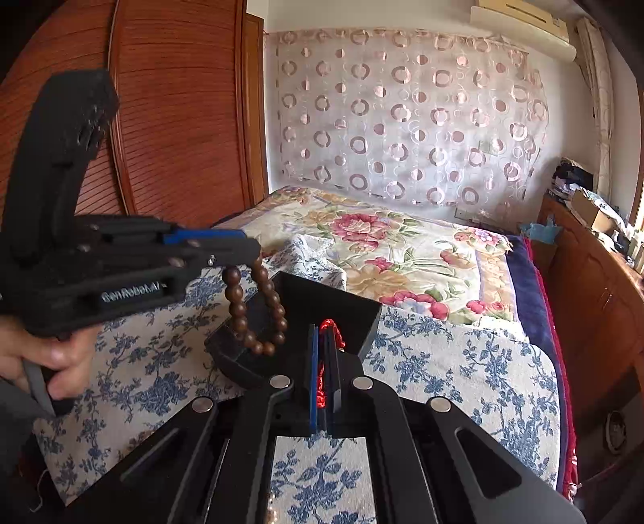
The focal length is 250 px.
Prompt: What's the camera's distance to the black tray at <322, 306> (m)? Roughly is fine. Just the number.
Response: 0.28

Prompt: In the actual world, the black tray at <322, 306> is how far from the blue-flowered cloth at <462, 362> (m)? Roughly is fine. Just the number.
Response: 0.18

Prompt: between point <236, 65> and the blue-flowered cloth at <462, 362> which is further from camera
Response: point <236, 65>

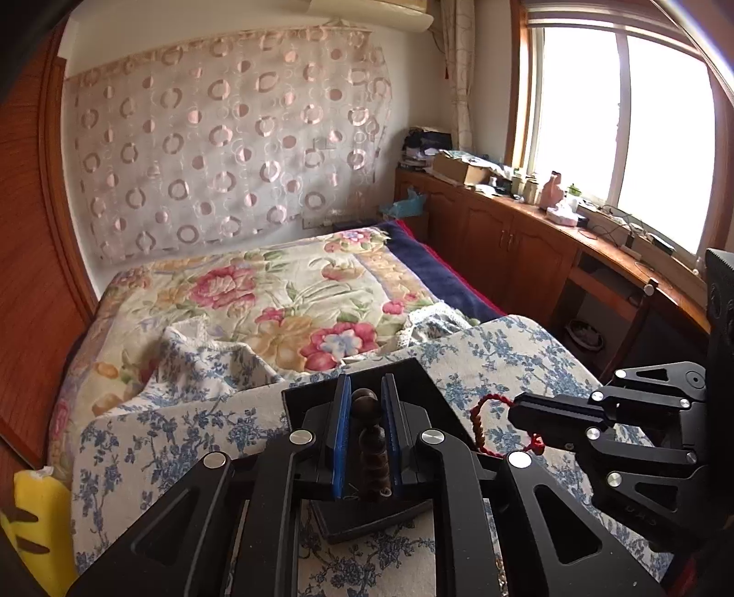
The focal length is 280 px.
Prompt: What's the camera's distance to point <486, 433> (m)? Roughly is fine. Just the number.
Response: 0.25

Prompt: In the actual world, point <436, 174> is how far from point <486, 433> (m)? Roughly is fine. Just the number.
Response: 1.82

Prompt: between point <251, 435> and point <436, 174> which is further from camera
Response: point <436, 174>

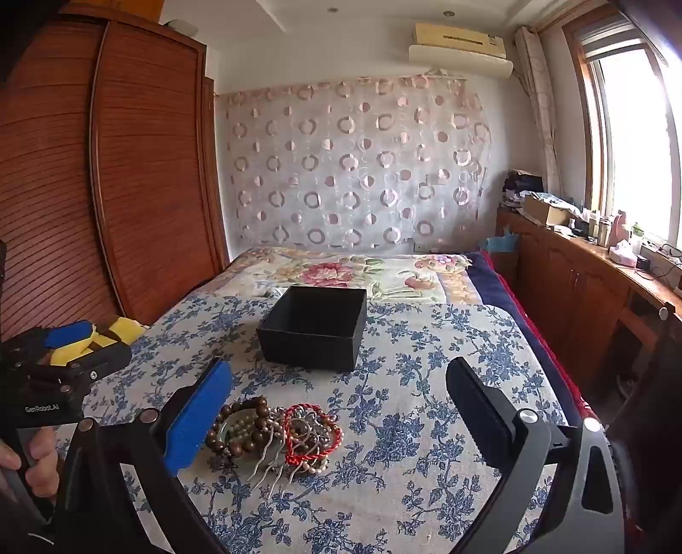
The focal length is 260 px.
Prompt: What's the camera's distance to point <279, 320> (m)? Roughly is fine. Just the number.
Response: 0.39

Prompt: In the actual world, point <436, 124> is how far from the flowered bedspread at <362, 273> (m)? Roughly is fine. Just the number.
Response: 1.45

Prompt: between point <501, 396> and the flowered bedspread at <362, 273> which is further from camera
Response: flowered bedspread at <362, 273>

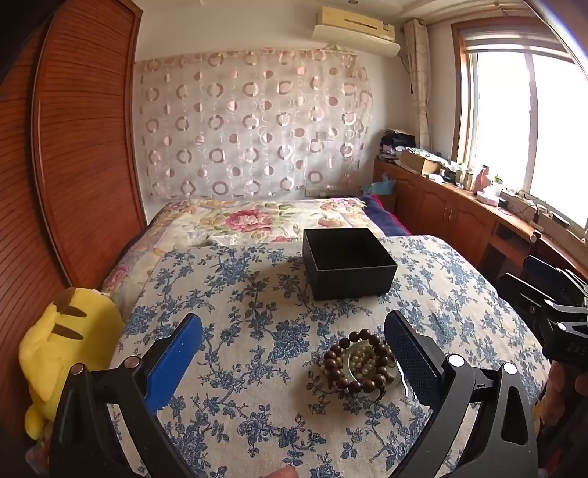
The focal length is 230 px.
Prompt: What's the camera's distance to point <231, 252> (m)? Roughly is fine. Just the number.
Response: 0.44

Prompt: In the actual world, point <479, 173> is how far from the blue-flowered cloth at <257, 331> (m)? Roughly is fine. Just the number.
Response: 1.76

Prompt: between point <479, 173> and the blue-flowered cloth at <257, 331> which is further from camera
Response: point <479, 173>

